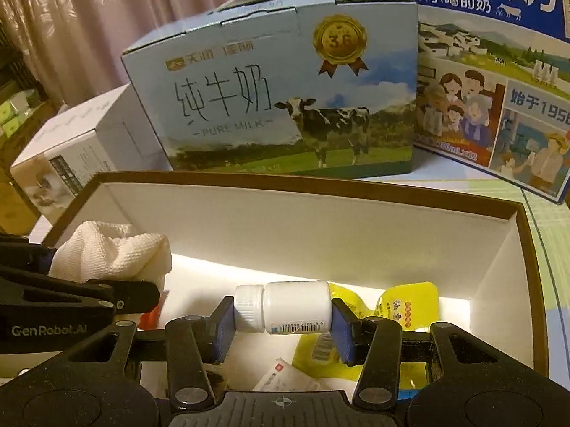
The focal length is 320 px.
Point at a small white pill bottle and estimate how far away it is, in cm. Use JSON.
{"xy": [275, 307], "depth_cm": 13.0}
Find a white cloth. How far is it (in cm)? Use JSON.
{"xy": [103, 251], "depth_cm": 14.8}
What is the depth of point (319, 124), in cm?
29.6
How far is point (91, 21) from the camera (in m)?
0.969
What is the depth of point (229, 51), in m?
0.239
